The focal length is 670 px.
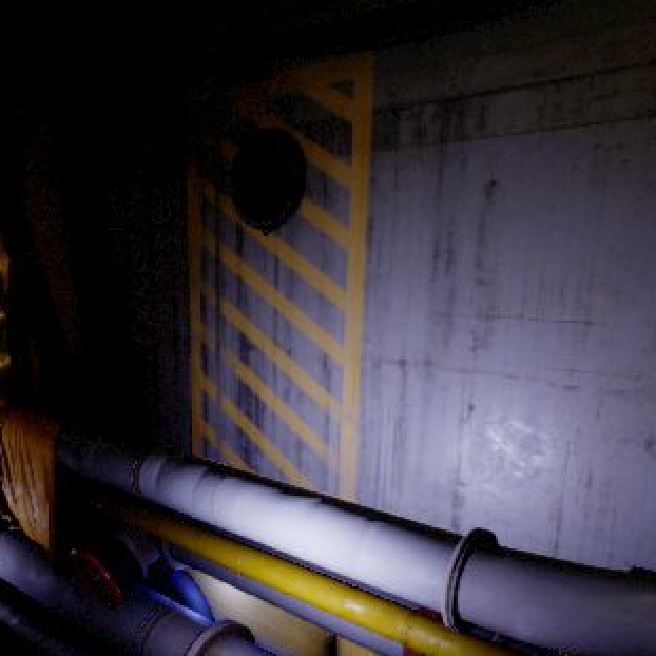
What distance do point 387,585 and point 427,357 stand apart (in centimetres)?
182

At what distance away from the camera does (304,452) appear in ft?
20.2

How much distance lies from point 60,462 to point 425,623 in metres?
4.06

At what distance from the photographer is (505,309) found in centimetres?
503

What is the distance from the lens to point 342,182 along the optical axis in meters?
5.73

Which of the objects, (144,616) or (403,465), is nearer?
(403,465)

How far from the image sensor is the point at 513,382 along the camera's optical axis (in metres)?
5.02

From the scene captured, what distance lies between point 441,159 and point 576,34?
3.38ft

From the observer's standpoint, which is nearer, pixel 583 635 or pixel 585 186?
pixel 583 635

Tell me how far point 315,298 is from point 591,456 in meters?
2.47

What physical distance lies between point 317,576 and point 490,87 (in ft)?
11.8

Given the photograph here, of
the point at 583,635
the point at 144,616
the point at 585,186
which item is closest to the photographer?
the point at 583,635

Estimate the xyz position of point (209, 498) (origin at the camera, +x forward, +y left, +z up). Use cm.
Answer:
(518, 95, -137)

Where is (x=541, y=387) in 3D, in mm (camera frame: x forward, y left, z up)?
(4919, -1406, -441)

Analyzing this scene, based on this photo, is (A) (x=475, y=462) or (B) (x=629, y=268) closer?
(B) (x=629, y=268)

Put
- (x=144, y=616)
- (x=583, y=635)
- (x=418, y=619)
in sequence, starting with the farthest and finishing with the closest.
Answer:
(x=144, y=616) > (x=418, y=619) > (x=583, y=635)

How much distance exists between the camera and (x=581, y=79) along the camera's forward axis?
471cm

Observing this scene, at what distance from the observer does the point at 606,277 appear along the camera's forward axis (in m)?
4.66

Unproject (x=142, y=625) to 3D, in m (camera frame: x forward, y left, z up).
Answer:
(5.94, 1.76, -2.85)

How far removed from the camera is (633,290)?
15.0ft

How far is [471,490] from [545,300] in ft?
4.85

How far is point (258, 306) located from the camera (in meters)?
6.35

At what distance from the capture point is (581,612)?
3608 mm
